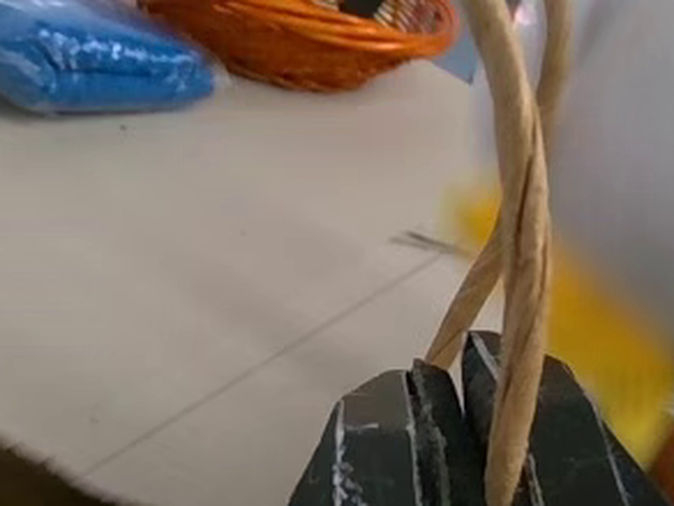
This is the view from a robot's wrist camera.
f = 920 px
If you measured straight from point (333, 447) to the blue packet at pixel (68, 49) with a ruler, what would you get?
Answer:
44.5 cm
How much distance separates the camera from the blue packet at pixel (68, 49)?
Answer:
47.8 cm
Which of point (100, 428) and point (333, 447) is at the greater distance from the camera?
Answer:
point (100, 428)
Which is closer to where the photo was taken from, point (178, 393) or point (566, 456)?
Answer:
point (566, 456)
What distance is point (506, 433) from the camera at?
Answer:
6.7 cm
